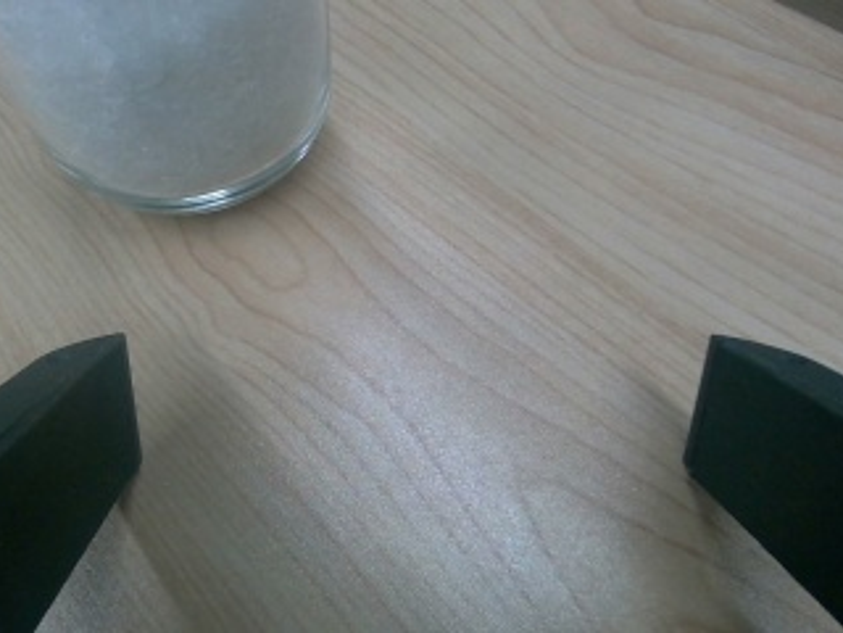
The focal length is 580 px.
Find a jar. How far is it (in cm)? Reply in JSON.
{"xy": [177, 90], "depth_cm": 11.6}
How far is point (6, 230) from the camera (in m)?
0.153
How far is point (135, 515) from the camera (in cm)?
12.0
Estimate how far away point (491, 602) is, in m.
0.113
